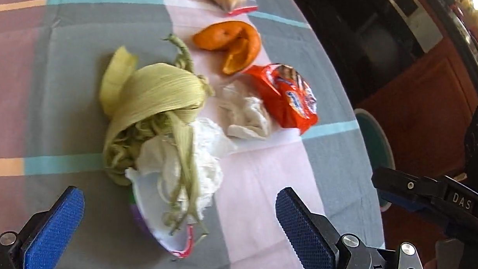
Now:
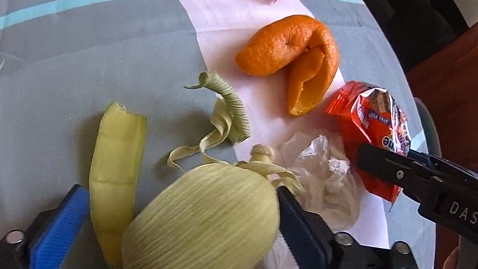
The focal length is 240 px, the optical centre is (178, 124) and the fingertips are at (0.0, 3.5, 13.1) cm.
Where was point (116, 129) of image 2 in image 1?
[121, 58]
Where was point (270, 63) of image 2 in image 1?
[212, 41]
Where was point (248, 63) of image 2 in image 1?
[199, 41]
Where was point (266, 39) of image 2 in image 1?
[211, 29]
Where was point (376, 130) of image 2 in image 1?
[283, 88]
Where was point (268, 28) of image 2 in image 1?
[214, 25]
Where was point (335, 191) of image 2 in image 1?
[250, 114]
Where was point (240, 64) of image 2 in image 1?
[195, 41]
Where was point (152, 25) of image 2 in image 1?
[148, 18]
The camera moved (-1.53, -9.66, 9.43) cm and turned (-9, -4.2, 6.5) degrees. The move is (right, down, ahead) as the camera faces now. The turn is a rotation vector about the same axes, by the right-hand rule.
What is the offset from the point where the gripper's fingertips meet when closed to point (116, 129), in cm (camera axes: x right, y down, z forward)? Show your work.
In image 1: (121, 58)
Lens distortion: small
With the camera's turn undone = (121, 58) rotated by (9, 4.2, -6.5) degrees = (127, 23)
Disparity in y = 23 - 129 = -106 px
Pixels from centre = 23 - 124 = -101 px
Depth = (focal length * move down - pixels from centre * move ahead) / disparity = (240 * (-9.66) - (-101) * 9.43) / (-106) = (-2318.4 - (-952.43)) / (-106) = -1365.97 / (-106) = 12.9 cm
Right of the camera = (x - centre x) * depth / focal length = (116 - 178) * 12.9 / 240 = -3.3 cm
Down from the camera = (y - centre y) * depth / focal length = (129 - 124) * 12.9 / 240 = 0.3 cm
From the fingertips = (right, down, depth) - fingertips = (-3.3, 0.3, 12.9) - (0.0, 3.5, 13.1) = (-3.3, -3.2, -0.2) cm
Between the fingers? no
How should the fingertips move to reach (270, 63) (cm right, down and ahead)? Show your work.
In image 1: (212, 41)
Lens distortion: small
With the camera's turn undone = (212, 41) rotated by (9, 4.2, -6.5) degrees = (221, -10)
Disparity in y = -10 - 63 = -73 px
Pixels from centre = -10 - 124 = -134 px
Depth = (focal length * move down - pixels from centre * move ahead) / disparity = (240 * (-9.66) - (-134) * 9.43) / (-73) = (-2318.4 - (-1263.62)) / (-73) = -1054.78 / (-73) = 14.4 cm
Right of the camera ≈ 6.0 cm
Down from the camera ≈ -4.0 cm
From the fingertips = (right, down, depth) - fingertips = (6.0, -4.0, 14.4) - (0.0, 3.5, 13.1) = (6.0, -7.5, 1.3) cm
Between the fingers? no
